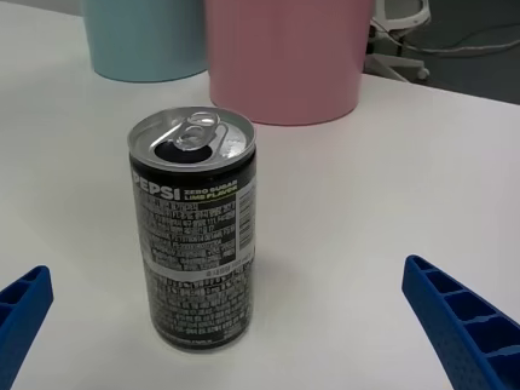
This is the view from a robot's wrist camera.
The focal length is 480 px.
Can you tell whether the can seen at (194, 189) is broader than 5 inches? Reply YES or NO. NO
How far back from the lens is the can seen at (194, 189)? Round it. 18 centimetres
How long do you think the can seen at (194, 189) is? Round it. 11 centimetres
